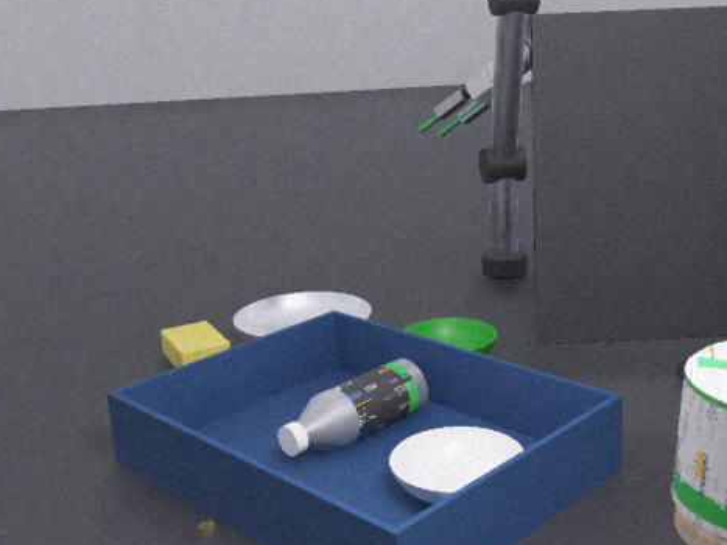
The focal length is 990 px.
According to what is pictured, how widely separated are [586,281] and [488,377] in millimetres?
145

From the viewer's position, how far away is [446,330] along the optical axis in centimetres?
125.2

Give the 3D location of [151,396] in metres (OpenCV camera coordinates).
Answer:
(-0.214, 0.125, 1.032)

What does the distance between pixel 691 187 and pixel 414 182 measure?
1.244m

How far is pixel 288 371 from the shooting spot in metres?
1.155

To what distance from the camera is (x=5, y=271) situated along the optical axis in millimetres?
1721

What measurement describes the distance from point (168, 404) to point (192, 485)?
5.75 inches

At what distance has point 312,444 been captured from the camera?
975 millimetres

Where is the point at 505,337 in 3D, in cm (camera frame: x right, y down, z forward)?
(18.3, 8.4, 128.1)

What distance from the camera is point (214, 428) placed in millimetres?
1075

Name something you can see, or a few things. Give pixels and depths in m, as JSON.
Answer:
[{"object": "sponge", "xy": [192, 343], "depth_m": 1.225}, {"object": "bottle", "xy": [357, 408], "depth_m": 0.990}]

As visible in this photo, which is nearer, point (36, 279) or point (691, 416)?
point (691, 416)

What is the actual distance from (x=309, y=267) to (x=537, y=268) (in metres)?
0.664

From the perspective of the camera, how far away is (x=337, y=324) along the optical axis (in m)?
1.189

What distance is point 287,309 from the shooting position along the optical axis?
136.3 cm

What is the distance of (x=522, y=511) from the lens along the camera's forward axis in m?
0.830
